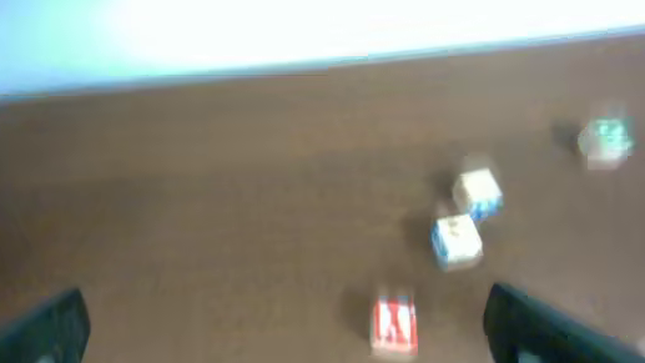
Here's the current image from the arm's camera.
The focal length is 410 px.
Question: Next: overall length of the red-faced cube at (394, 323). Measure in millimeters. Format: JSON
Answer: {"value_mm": 46}

